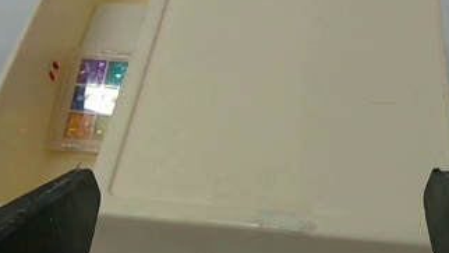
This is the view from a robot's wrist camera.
In the camera image, with column numbers increasing rightward, does the colourful palette at [96, 99] have a smaller or larger column number than the gripper?
Smaller.

With the gripper at the image centre, which of its sides is more likely to bump the colourful palette at [96, 99], right or left?
Left.

